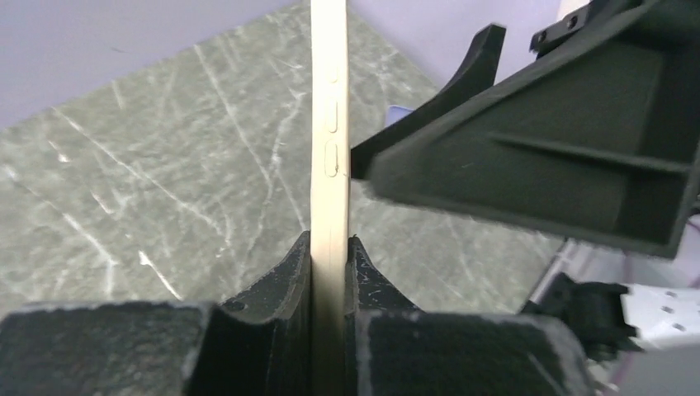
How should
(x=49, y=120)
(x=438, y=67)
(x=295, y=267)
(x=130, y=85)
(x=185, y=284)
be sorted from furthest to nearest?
(x=438, y=67)
(x=130, y=85)
(x=49, y=120)
(x=185, y=284)
(x=295, y=267)

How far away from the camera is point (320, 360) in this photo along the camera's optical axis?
10.5 centimetres

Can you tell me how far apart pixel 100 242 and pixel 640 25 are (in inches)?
21.82

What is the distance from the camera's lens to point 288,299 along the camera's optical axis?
82 millimetres

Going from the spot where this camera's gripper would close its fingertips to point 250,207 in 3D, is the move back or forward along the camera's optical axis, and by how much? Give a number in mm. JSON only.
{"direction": "forward", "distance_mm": 376}

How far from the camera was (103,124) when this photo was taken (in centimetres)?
53.2

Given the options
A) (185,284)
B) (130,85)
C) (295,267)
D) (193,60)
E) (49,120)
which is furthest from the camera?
(193,60)

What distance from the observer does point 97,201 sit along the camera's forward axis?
482mm

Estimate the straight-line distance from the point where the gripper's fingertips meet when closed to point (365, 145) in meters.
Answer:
0.063

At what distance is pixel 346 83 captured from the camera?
0.111m

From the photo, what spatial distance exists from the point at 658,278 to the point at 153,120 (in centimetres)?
89.9

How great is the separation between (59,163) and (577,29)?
2.002 feet

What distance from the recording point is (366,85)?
0.678m

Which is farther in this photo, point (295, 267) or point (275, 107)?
point (275, 107)

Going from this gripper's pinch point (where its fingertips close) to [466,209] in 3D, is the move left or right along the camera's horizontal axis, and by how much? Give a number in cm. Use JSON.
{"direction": "right", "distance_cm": 3.8}

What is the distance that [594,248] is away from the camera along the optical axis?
0.625 m

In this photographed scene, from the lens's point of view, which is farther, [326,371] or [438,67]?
[438,67]

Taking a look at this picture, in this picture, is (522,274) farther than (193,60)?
No

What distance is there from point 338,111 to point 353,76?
2.000 feet

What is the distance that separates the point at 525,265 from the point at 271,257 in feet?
1.338

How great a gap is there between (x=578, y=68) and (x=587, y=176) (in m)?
0.030

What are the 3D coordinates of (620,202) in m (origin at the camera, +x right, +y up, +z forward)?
(0.078, -0.001, 0.101)

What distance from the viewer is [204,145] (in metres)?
0.552

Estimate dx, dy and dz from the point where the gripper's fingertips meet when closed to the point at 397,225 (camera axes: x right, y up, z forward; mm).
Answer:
(82, -23, 413)

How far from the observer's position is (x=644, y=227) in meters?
0.096

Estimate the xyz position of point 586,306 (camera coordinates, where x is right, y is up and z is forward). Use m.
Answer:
(0.292, -0.131, 0.434)

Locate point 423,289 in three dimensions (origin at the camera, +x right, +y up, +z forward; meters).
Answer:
(0.111, -0.131, 0.526)
